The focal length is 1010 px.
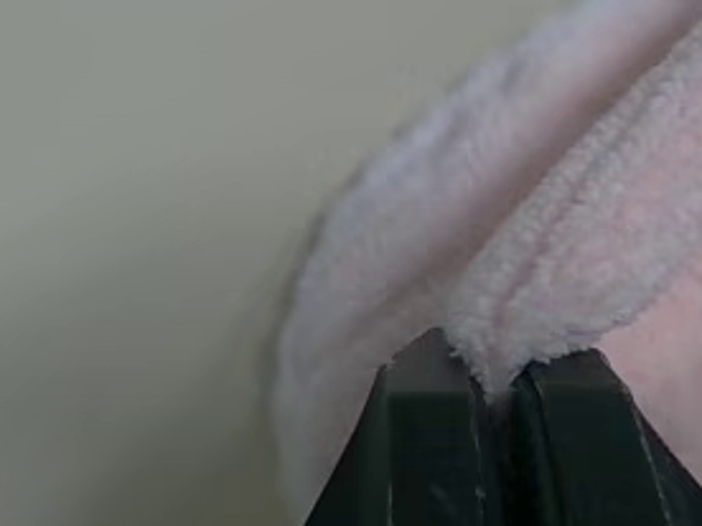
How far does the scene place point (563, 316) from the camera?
88 millimetres

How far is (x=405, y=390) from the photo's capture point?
78 millimetres

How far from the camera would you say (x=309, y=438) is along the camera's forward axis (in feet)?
0.392

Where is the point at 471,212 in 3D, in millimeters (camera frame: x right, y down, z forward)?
(14, -6, 114)

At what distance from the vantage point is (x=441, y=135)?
0.416ft

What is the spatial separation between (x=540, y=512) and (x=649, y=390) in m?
0.030

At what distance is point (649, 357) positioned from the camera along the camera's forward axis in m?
0.096

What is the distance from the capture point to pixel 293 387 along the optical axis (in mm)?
125

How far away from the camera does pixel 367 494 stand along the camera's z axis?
0.070 m

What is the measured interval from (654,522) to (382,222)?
6.4cm

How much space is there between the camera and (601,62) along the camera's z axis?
0.116 meters

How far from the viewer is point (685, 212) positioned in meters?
0.097

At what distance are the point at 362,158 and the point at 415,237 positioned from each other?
0.025 metres

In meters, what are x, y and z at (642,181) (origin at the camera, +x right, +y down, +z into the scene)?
(0.028, -0.008, 0.096)

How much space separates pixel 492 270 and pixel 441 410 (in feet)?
0.064

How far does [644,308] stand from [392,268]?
0.106 ft

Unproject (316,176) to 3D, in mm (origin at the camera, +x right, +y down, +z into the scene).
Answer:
(-5, -12, 142)
